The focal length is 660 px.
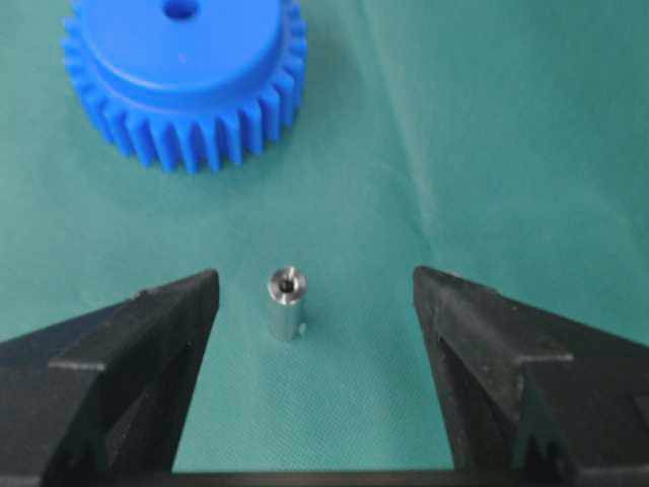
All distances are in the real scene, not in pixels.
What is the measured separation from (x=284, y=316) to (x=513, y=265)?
9.1 cm

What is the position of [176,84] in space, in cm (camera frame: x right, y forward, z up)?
(-4.7, 21.8, 5.6)

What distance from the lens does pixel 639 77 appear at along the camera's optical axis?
276 millimetres

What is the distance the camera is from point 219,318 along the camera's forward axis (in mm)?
225

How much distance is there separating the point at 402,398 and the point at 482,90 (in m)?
0.132

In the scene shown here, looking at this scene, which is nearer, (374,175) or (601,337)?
(601,337)

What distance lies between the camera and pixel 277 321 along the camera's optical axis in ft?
0.678

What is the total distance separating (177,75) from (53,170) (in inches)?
2.54

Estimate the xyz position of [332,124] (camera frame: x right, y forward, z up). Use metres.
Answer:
(0.005, 0.259, 0.051)

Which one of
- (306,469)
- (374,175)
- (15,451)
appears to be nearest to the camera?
(15,451)

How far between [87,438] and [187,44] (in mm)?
168

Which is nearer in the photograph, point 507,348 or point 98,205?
point 507,348

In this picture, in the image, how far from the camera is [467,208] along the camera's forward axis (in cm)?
24.8

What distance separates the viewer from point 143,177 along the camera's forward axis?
0.246 meters

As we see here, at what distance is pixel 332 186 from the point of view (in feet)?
0.815

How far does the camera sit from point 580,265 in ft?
0.788

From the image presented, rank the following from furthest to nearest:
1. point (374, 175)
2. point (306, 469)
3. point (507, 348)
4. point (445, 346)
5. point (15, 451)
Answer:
point (374, 175) → point (306, 469) → point (445, 346) → point (507, 348) → point (15, 451)

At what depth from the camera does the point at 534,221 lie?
0.247m

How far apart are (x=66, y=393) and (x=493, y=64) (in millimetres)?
239

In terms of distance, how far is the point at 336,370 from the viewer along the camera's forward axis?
0.721ft

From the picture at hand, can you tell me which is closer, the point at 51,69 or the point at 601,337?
the point at 601,337

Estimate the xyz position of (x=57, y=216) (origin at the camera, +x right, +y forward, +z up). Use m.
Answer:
(-0.095, 0.238, 0.013)

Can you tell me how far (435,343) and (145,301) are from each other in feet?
0.209
